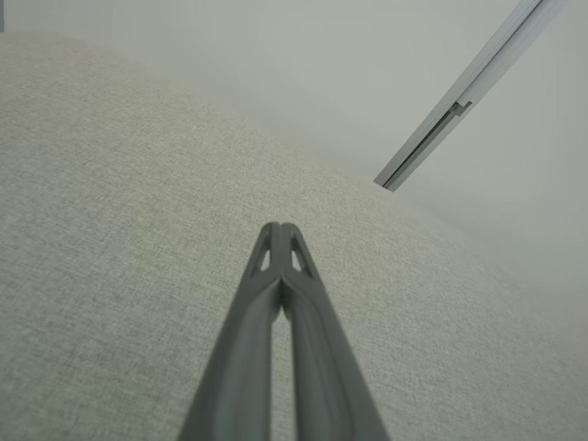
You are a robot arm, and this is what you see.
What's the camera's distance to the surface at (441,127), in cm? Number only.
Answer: 68.1
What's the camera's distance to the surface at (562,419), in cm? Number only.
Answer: 25.0
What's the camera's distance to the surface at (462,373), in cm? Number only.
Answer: 23.2
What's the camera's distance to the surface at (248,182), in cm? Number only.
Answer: 27.7
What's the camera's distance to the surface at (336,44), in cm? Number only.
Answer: 60.0
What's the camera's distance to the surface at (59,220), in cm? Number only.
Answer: 16.7
